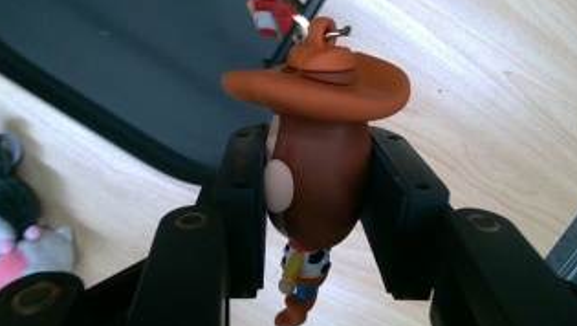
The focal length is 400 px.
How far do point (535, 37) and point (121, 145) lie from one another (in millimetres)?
324

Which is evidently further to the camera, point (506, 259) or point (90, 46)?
point (90, 46)

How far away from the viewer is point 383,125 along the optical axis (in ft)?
1.00

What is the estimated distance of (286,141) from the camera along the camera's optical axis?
0.09 meters

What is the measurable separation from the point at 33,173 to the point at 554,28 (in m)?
0.41

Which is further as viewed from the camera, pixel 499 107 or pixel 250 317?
pixel 250 317

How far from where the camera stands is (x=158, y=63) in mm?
288

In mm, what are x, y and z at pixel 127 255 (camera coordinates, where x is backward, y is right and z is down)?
(-319, -129, 74)

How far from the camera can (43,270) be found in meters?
0.27

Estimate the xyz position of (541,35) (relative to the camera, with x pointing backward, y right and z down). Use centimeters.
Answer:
(-29.9, 19.2, -9.7)

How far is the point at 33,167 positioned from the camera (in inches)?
11.88

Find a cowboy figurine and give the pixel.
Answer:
(315,152)

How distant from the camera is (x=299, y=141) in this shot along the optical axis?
8.8 centimetres

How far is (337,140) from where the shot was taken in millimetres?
87

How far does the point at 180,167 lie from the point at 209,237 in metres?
0.25

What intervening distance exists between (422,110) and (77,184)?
27.2 centimetres

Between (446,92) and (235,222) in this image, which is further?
(446,92)

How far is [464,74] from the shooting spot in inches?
11.90
